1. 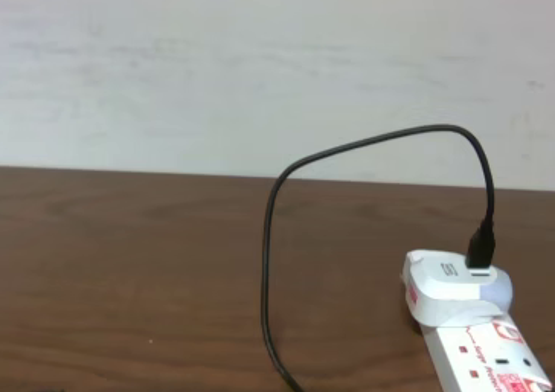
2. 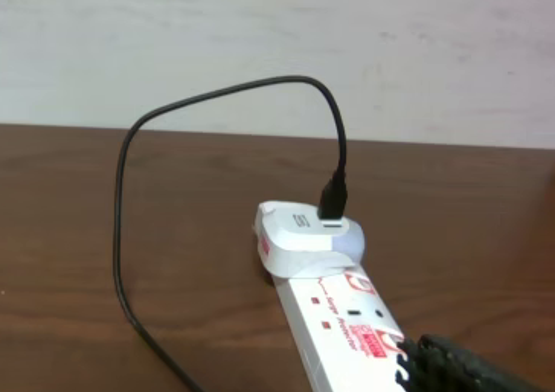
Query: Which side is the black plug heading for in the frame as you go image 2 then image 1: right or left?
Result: right
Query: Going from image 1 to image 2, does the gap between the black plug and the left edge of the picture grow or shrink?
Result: shrink
